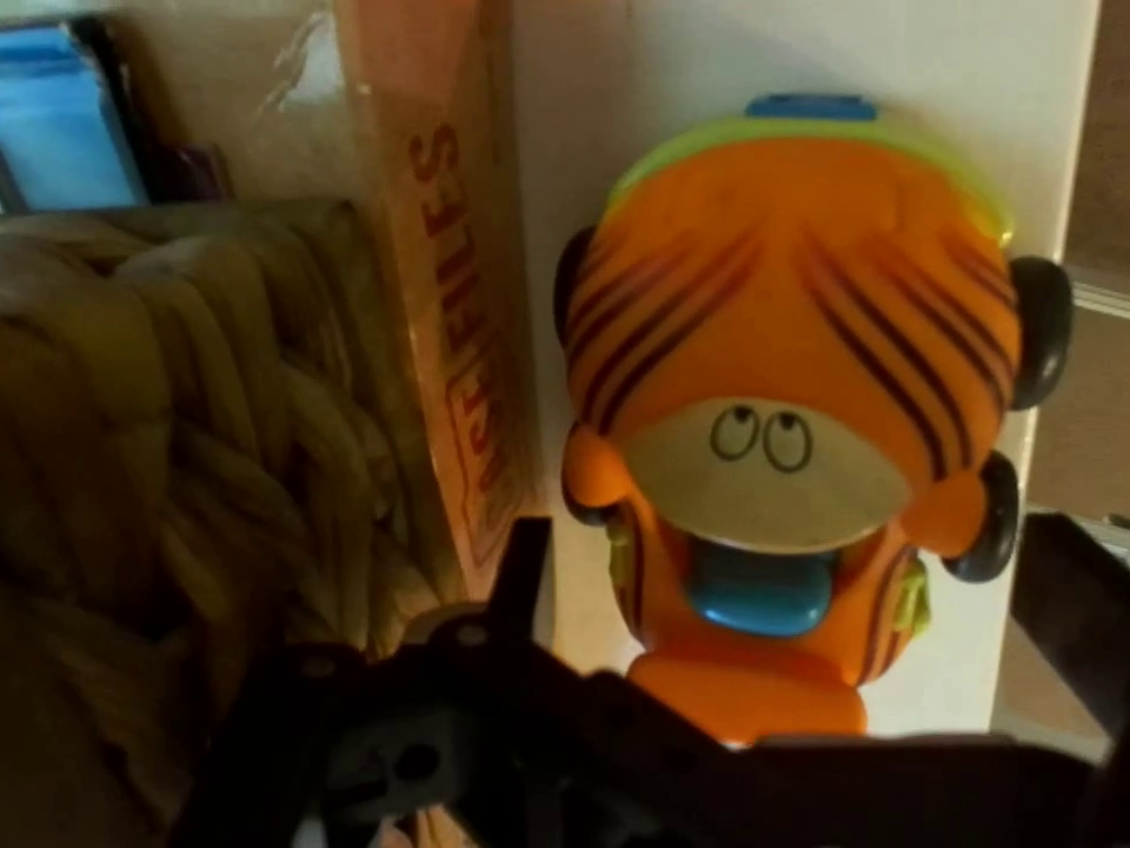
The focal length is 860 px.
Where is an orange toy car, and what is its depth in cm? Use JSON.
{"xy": [803, 322], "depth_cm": 13.3}
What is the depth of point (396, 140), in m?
0.143
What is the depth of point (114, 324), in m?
0.094
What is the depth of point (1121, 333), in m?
1.180
